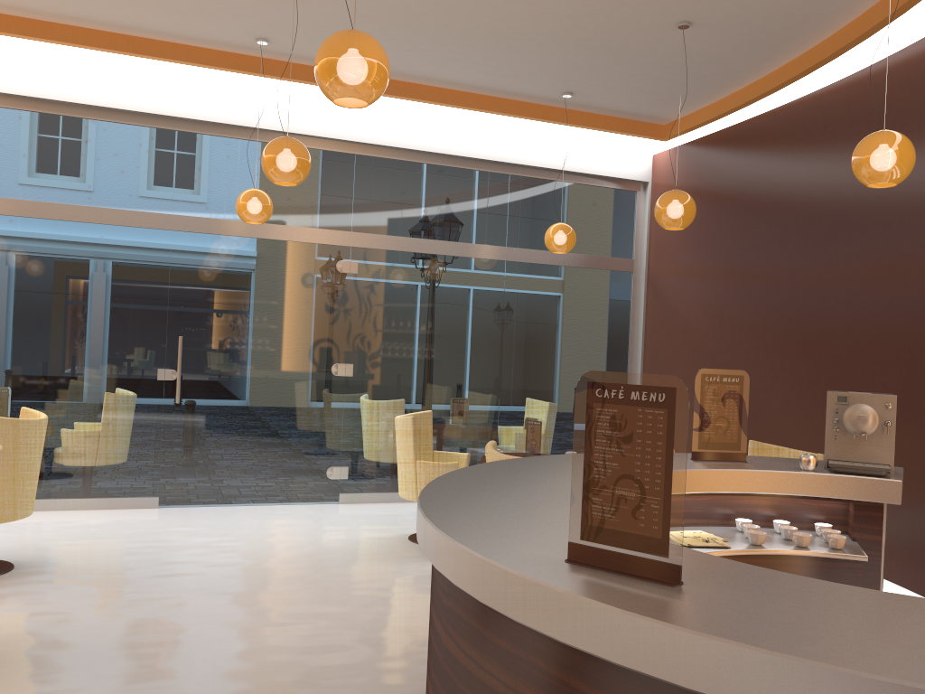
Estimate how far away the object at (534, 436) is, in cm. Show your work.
Edge pixels: (534, 417), (532, 454)
Actual span ≈ 29.8 cm
Span in pixels = √((534 − 532)² + (454 − 417)²) = 37 px
Focal length ≈ 800 px
Distance = focal length × actual span / span in pixels = 800 × 29.8 / 37 = 644.3 cm
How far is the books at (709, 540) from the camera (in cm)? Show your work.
Edge pixels: (683, 538), (728, 539)
Actual span ≈ 18.1 cm
Span in pixels = √((728 − 683)² + (539 − 538)²) = 45 px
Distance = focal length × actual span / span in pixels = 800 × 18.1 / 45 = 321.8 cm
